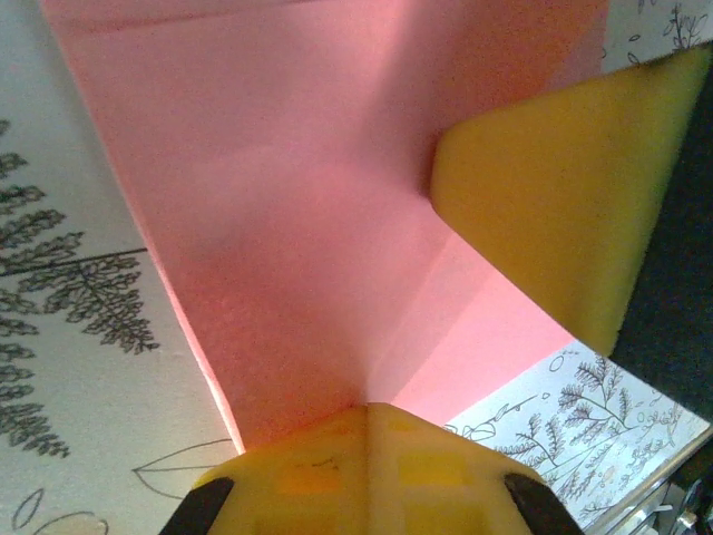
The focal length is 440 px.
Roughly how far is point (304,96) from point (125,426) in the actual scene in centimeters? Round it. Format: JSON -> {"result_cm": 6}
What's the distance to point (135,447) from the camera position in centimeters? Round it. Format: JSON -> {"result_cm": 7}
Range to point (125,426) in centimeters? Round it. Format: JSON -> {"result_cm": 7}
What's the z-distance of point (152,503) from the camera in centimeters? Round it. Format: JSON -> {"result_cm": 7}
